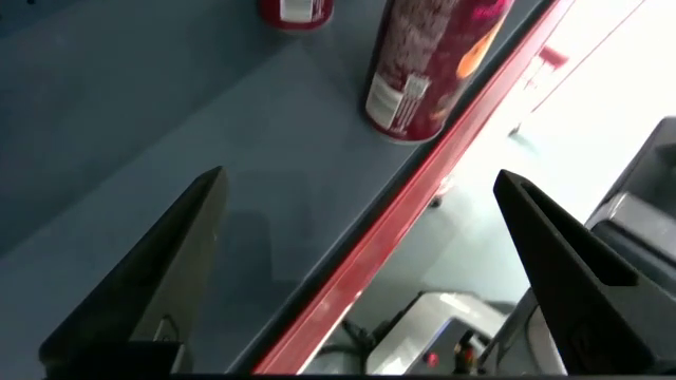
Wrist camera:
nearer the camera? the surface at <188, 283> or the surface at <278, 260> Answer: surface at <188, 283>
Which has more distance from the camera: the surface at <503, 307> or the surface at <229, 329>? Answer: surface at <503, 307>
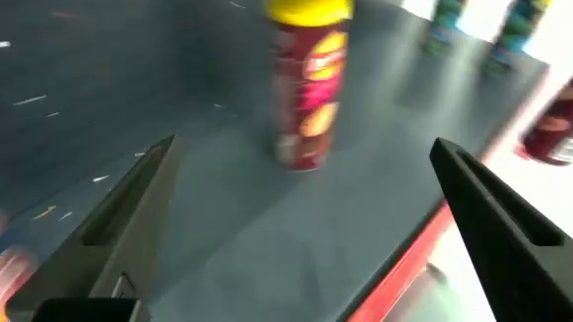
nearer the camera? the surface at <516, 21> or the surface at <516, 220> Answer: surface at <516, 220>
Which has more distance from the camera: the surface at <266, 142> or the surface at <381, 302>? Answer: surface at <266, 142>
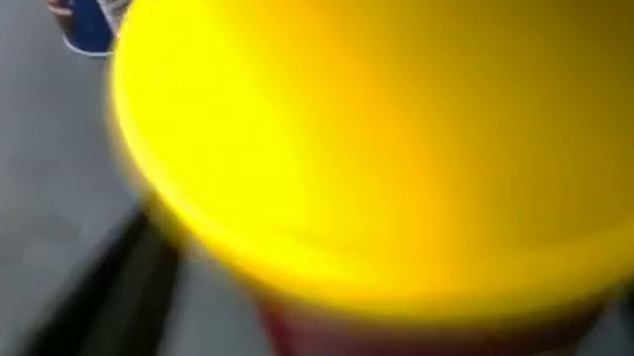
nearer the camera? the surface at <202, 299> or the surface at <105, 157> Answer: surface at <202, 299>
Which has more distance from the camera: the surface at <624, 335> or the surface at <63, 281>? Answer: surface at <63, 281>
